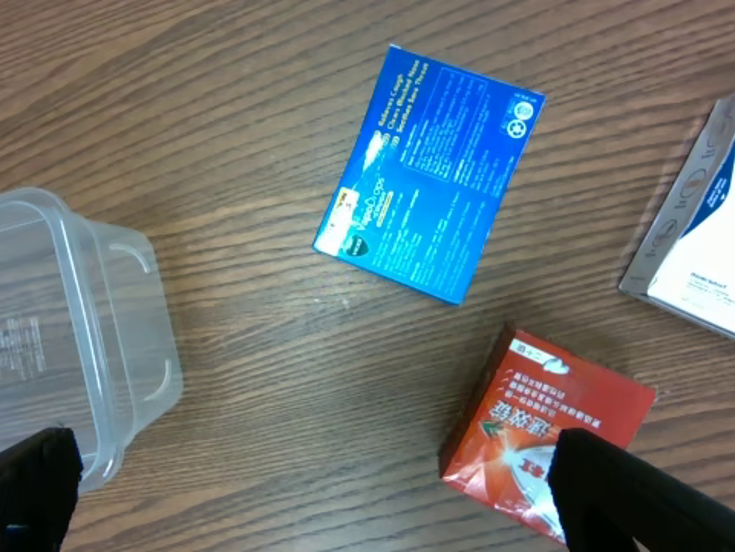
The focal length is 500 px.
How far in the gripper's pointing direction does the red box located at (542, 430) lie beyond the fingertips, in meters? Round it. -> 0.12 m
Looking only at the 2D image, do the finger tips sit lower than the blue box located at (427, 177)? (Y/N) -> Y
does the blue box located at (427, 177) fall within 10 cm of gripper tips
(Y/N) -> N
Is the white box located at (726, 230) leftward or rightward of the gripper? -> Right
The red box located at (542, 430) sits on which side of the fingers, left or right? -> Right
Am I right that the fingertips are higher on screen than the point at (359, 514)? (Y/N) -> Y
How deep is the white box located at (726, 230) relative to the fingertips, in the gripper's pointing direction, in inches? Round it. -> 5 in
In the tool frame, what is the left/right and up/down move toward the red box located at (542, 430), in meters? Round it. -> Right by 0.11 m, then down by 0.10 m
